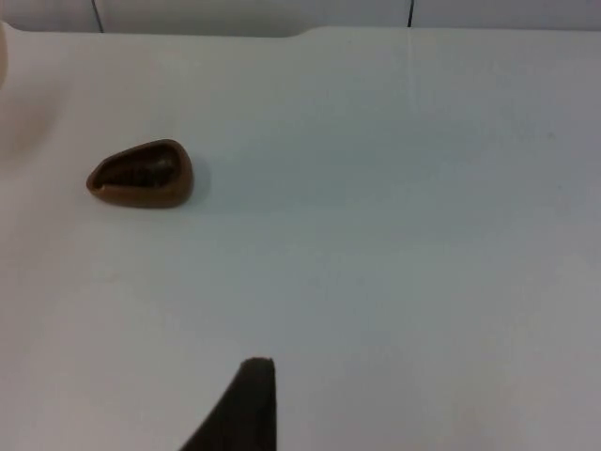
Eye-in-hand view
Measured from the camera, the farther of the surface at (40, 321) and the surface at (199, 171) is the surface at (199, 171).
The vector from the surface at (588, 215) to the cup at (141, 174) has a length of 40.7cm.
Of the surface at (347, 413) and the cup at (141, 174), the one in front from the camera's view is the surface at (347, 413).
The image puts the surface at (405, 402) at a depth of 40.5cm.
